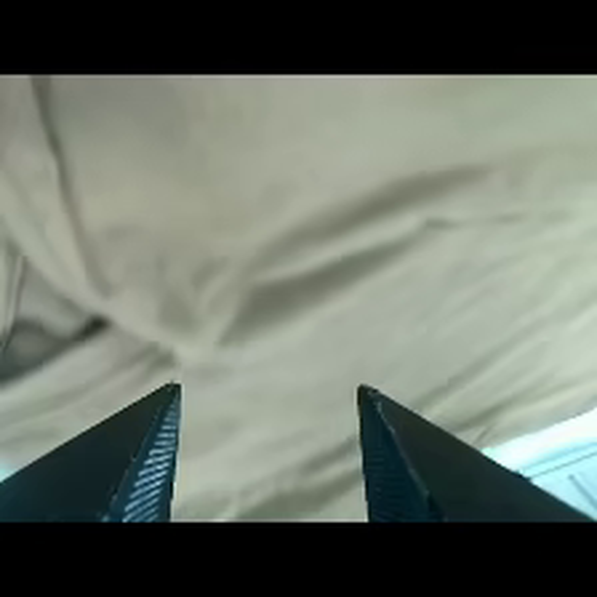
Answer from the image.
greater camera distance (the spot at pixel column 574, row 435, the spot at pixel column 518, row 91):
the spot at pixel column 574, row 435
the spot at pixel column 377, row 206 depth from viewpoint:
9in
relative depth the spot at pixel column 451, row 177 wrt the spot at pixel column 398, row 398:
-4in
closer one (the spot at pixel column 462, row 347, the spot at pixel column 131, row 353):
the spot at pixel column 131, row 353
